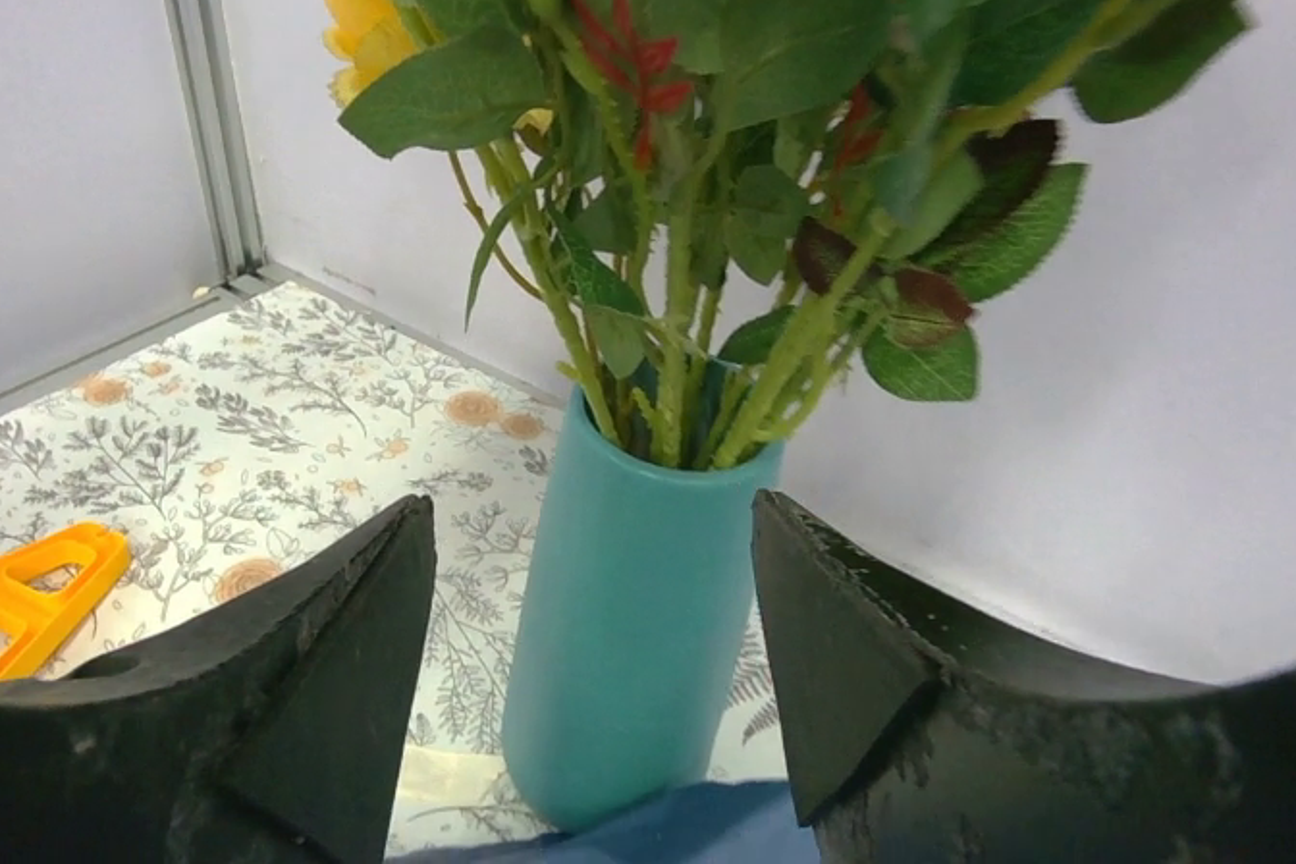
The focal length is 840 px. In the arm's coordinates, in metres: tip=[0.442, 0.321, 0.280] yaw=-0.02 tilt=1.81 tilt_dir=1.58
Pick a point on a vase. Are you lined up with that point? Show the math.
Vase: at (635, 614)
Going straight down, the gripper lands: below the picture
Gap right in the picture ~ 0.024 m
Gap up in the picture ~ 0.079 m
Picture right, in the arm's axes = (cos(yaw), sin(yaw)) = (cos(-0.02), sin(-0.02)) = (1.000, -0.020)
Picture up, in the arm's axes = (-sin(yaw), cos(yaw)) = (0.020, 1.000)
Move = gap right * picture right + gap up * picture up = 0.024 * (1.000, -0.020) + 0.079 * (0.020, 1.000) = (0.026, 0.079) m
Goal = tip + move = (0.442, 0.321) + (0.026, 0.079) = (0.468, 0.400) m
Length of the move = sqrt(0.026**2 + 0.079**2) = 0.083 m
Lined up (within 0.02 m)? 0.083 >= 0.02, so no
